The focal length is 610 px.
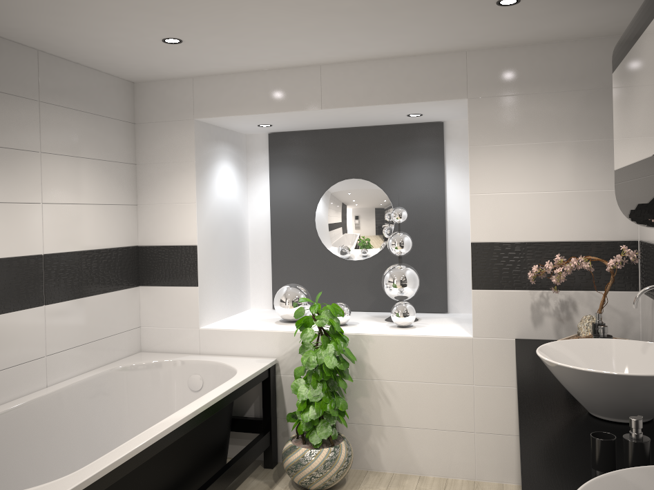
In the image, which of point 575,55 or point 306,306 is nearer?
point 575,55

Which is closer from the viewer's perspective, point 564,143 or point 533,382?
point 533,382

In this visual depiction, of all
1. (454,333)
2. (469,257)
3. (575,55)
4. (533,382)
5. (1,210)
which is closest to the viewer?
(533,382)

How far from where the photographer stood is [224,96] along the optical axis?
157 inches

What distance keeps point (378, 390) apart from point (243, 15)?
7.55 ft

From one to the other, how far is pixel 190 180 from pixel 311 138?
107cm

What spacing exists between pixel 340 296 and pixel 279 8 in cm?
245

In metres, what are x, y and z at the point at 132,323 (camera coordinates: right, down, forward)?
(-1.31, 0.53, 4.16)

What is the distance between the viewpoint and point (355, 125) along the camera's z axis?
453 centimetres

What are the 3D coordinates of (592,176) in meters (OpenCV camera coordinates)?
(1.47, -0.38, 3.37)

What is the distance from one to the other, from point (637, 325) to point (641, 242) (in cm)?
46

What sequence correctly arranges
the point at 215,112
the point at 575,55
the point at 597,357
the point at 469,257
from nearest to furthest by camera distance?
the point at 597,357, the point at 575,55, the point at 215,112, the point at 469,257

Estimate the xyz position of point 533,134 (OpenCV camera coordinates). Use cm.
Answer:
(117, -63, 345)

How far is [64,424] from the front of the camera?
338 cm

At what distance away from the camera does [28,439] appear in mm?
3130

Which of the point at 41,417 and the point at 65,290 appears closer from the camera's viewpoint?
the point at 41,417

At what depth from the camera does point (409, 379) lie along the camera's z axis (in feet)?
12.2

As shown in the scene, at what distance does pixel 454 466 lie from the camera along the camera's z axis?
12.1ft

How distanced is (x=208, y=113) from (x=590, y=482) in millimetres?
3387

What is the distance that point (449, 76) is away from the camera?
3.56 m

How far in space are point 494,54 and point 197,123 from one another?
1.96 meters

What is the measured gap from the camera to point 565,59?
3.38m

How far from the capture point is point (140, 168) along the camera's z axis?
13.7ft
